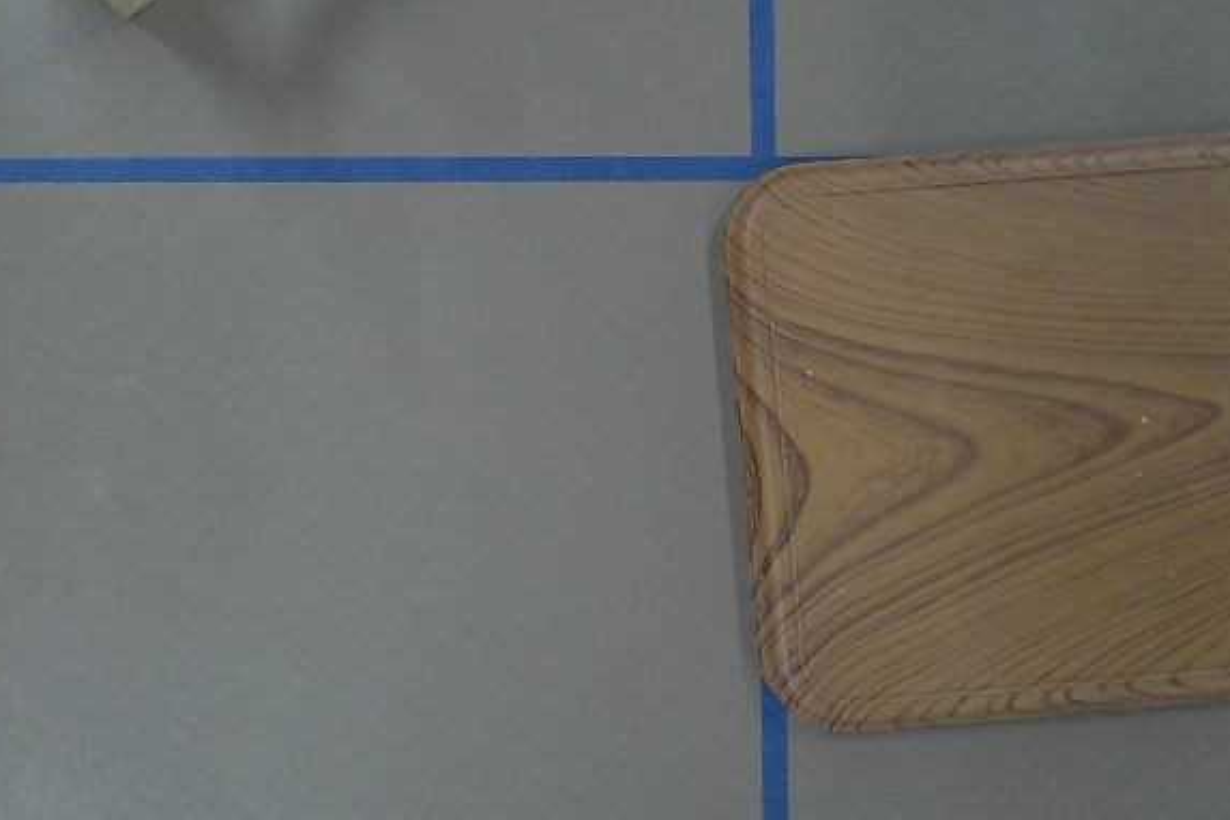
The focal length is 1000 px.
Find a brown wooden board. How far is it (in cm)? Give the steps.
Location: (990, 346)
Opposite edges: (982, 155), (1020, 716)
Size in pixels = √((1020 − 982)² + (716 − 155)²) = 562 px
True size ≈ 21.4 cm
Depth = focal length × true size ÷ size in pixels = 1000 × 21.4 ÷ 562 = 38.1 cm
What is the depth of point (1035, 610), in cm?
37.7
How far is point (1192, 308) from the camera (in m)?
0.39
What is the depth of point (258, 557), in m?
0.39
